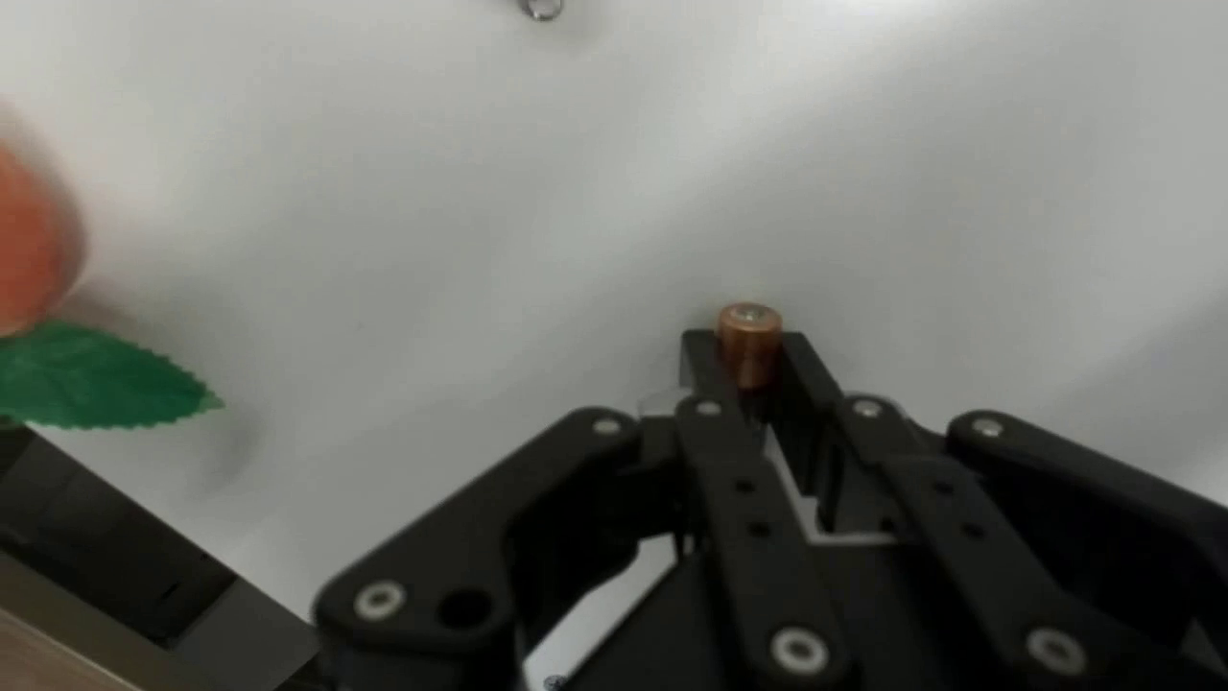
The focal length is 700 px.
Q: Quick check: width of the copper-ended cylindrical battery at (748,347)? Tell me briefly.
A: That'd be about 1.3 cm.
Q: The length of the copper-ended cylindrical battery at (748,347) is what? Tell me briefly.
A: 1.9 cm end to end.
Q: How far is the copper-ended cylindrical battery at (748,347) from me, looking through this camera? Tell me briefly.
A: I'd say 15.3 cm.
